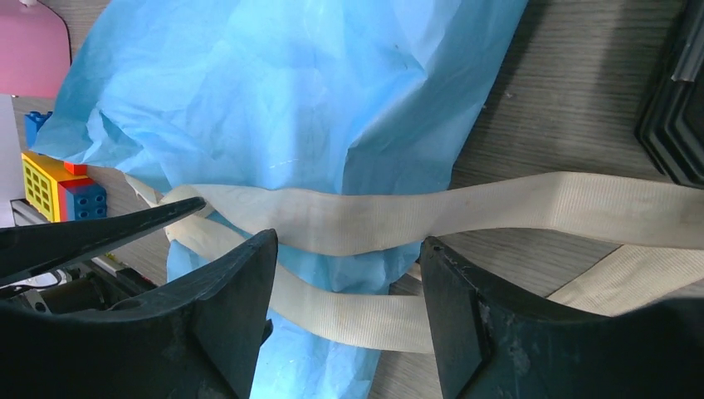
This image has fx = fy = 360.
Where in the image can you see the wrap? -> (315, 92)
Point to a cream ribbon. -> (498, 209)
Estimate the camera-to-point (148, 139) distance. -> Around 0.217 metres.
